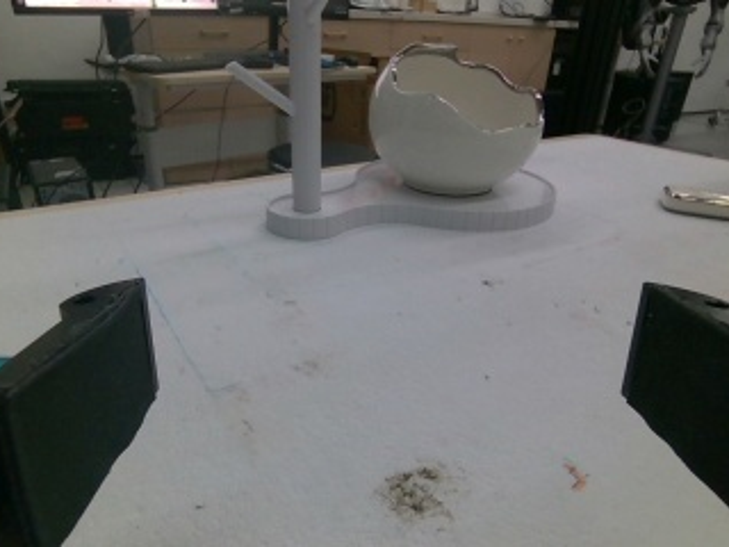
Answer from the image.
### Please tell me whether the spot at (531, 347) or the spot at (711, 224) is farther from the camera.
The spot at (711, 224) sits farther back.

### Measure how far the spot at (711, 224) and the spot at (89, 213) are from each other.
About 19.1 inches apart.

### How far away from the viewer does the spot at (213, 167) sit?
The spot at (213, 167) sits about 74.3 inches away.

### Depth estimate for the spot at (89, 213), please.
Its depth is about 14.4 inches.

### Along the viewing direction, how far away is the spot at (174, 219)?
Estimated at 14.2 inches.

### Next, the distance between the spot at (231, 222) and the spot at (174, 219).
Around 1.7 inches.

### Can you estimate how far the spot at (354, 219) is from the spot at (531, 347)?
I'd say 6.5 inches.

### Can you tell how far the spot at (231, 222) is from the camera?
Around 14.1 inches.

